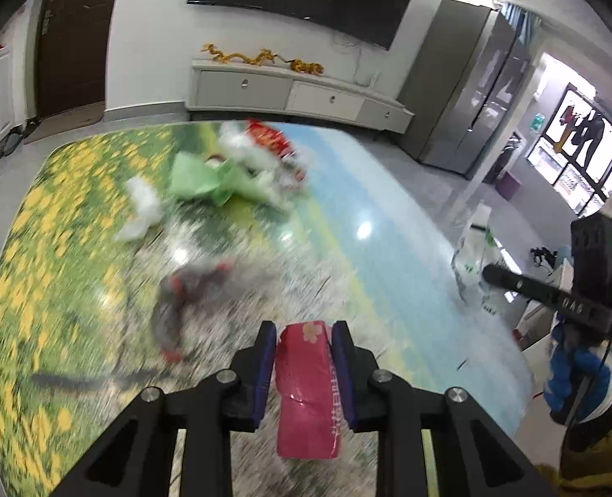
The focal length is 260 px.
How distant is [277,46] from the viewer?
1360 mm

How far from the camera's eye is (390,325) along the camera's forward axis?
0.700ft

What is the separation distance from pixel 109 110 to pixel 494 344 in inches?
84.06

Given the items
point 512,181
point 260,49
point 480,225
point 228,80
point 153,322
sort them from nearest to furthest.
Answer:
1. point 153,322
2. point 480,225
3. point 228,80
4. point 260,49
5. point 512,181

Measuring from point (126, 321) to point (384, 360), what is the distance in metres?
0.204

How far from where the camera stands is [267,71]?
4.155 ft

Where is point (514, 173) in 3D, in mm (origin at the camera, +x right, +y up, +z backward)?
(3193, 1204, -2825)

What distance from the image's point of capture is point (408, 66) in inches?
71.10

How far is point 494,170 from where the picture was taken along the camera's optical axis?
2.649m

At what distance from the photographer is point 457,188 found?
2050mm

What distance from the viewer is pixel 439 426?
60mm

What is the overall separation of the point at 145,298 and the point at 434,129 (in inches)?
91.26

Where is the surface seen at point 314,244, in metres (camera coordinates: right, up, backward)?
(0.008, 0.004, -0.255)

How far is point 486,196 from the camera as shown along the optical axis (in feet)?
7.753

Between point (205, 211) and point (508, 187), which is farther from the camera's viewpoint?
point (508, 187)

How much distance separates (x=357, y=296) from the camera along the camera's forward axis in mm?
226

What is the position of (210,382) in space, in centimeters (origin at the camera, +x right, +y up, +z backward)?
(-3.2, -4.5, -7.3)

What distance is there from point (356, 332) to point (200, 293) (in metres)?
0.126

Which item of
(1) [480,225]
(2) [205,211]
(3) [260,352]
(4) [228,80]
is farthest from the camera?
(4) [228,80]

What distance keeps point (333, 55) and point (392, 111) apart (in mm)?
688

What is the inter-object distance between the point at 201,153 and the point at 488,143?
3012 millimetres

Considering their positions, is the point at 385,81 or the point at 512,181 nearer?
the point at 385,81

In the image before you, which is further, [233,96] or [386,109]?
[386,109]
